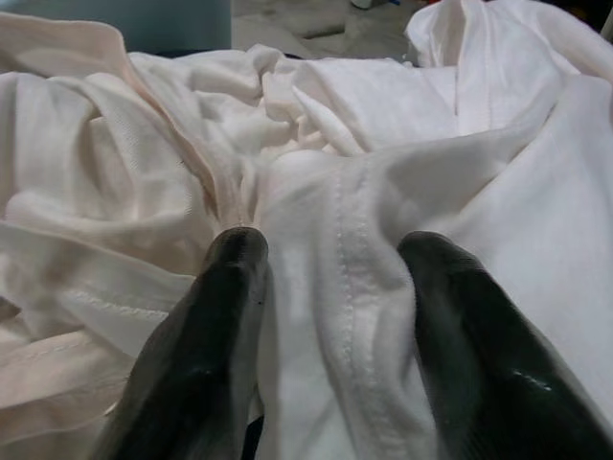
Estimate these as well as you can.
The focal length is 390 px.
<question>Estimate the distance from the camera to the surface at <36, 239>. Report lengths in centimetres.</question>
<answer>9.4</answer>
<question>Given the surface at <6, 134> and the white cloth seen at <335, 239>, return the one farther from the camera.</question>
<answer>surface at <6, 134></answer>
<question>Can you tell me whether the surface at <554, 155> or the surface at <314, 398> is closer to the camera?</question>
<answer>surface at <314, 398></answer>
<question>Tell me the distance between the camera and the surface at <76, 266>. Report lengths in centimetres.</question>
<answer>9.6</answer>
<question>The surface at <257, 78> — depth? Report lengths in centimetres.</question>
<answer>21.4</answer>
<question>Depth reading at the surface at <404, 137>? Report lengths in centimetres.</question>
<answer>13.3</answer>
